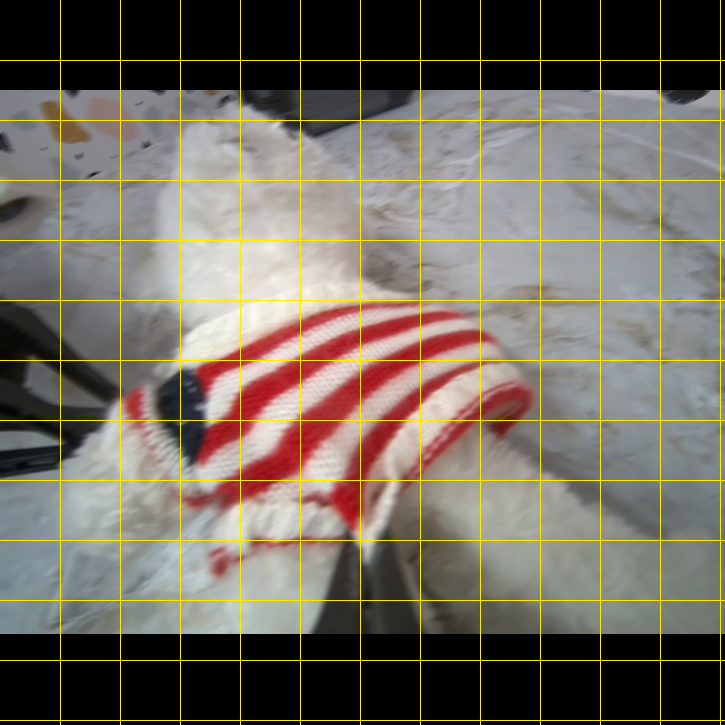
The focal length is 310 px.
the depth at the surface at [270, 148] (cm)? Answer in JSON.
{"value_cm": 14.0}
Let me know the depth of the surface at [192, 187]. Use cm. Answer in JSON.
{"value_cm": 13.5}
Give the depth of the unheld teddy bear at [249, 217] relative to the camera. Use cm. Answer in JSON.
{"value_cm": 13.5}
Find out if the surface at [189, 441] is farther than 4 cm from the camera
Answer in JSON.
{"value": true}
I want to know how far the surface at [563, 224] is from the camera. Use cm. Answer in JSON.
{"value_cm": 25.3}
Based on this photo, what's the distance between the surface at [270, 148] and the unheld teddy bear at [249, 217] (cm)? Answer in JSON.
{"value_cm": 3.3}
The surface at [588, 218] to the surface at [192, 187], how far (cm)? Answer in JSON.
{"value_cm": 29.2}
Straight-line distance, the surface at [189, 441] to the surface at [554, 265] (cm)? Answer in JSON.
{"value_cm": 25.9}
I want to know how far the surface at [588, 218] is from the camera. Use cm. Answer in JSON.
{"value_cm": 25.2}
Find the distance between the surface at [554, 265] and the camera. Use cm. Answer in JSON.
{"value_cm": 23.2}
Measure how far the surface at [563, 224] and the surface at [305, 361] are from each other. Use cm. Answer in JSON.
{"value_cm": 26.1}
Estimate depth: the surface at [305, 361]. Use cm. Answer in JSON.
{"value_cm": 10.9}
